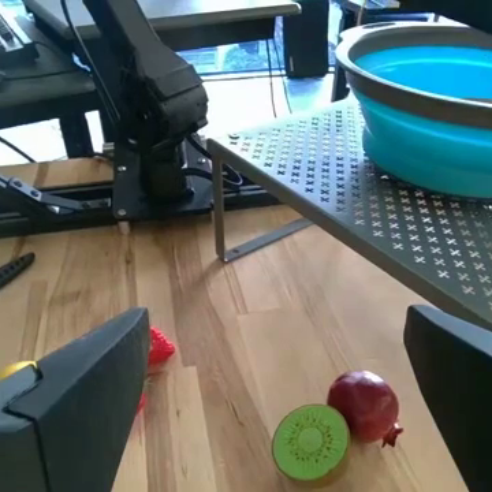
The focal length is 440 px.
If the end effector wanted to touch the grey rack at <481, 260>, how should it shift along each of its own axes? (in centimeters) 13 cm right, 4 cm down, 14 cm forward
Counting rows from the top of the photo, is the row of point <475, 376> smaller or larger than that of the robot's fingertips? larger
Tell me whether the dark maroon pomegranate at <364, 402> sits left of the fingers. nope
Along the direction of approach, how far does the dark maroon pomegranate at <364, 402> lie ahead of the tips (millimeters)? 143 mm
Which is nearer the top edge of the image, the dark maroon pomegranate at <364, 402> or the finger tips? the finger tips
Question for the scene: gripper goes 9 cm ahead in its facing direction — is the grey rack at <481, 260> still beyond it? yep
